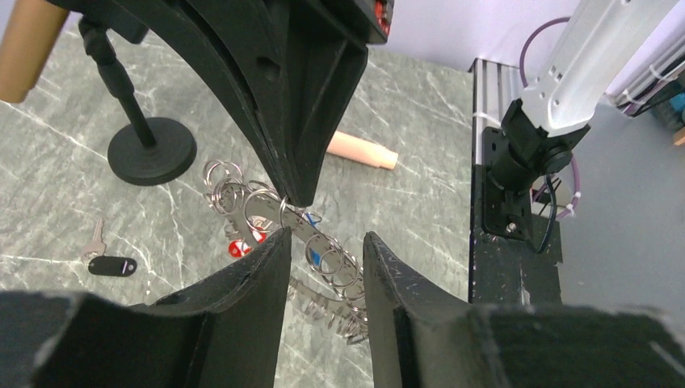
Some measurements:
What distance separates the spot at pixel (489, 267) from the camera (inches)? 17.7
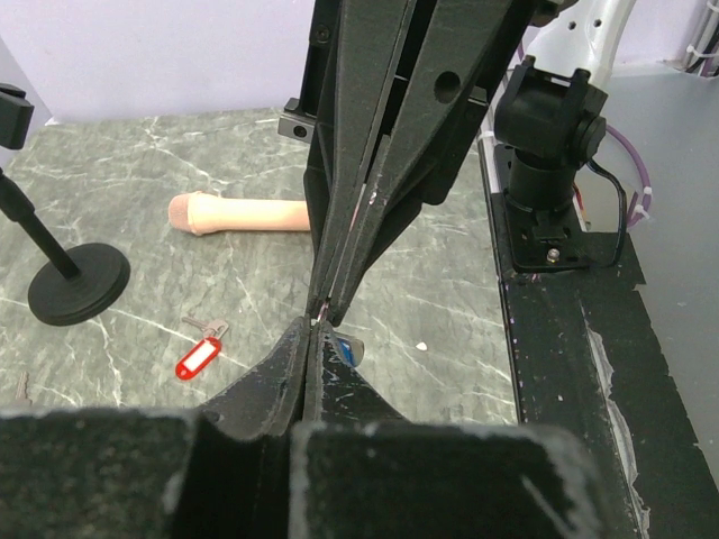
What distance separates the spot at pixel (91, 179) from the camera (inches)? 26.1
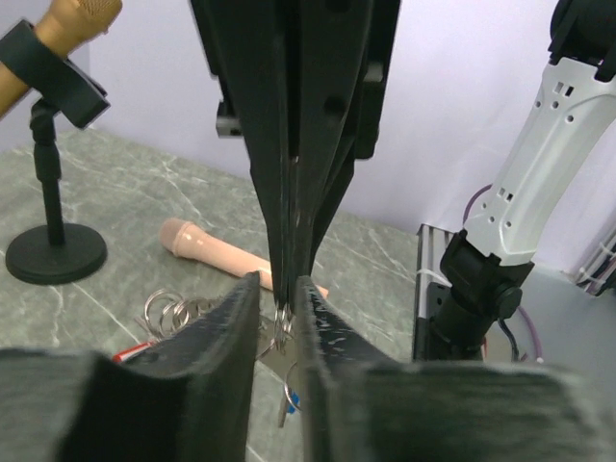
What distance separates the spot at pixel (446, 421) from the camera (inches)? 1.2
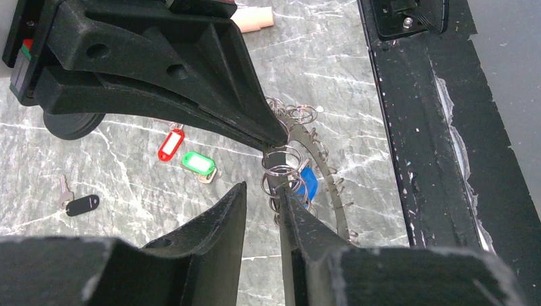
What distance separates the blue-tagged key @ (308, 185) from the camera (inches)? 7.3
